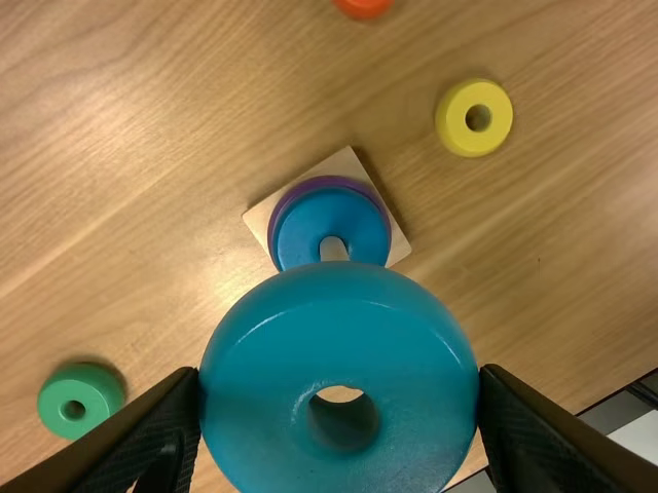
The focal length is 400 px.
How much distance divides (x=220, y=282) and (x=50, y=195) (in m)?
0.13

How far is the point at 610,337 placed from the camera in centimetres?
31.8

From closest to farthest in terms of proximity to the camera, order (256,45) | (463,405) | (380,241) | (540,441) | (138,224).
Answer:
(540,441)
(463,405)
(380,241)
(256,45)
(138,224)

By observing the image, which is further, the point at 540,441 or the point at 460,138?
the point at 460,138

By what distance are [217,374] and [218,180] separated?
0.682ft

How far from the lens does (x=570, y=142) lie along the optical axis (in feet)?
0.92

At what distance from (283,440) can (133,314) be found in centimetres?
24.6

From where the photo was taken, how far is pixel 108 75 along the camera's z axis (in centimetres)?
25.3

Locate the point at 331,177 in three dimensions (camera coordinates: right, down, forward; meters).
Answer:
(-0.001, -0.042, 0.250)

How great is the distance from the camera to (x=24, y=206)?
0.888ft

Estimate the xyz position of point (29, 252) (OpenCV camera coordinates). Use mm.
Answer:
(-212, 5, 278)

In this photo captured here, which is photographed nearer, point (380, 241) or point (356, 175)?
point (380, 241)

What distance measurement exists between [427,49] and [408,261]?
14.3cm

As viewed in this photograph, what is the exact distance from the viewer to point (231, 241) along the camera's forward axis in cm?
28.4

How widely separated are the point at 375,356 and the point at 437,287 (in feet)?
0.74

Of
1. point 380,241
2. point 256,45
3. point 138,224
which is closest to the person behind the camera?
point 380,241

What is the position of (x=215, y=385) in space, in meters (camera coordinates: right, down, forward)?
(-0.025, 0.030, 0.086)

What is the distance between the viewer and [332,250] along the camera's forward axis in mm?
213

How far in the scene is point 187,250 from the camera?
0.932ft

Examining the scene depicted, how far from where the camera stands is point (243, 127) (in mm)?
266

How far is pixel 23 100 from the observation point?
0.25m

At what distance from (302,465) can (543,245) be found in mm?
268
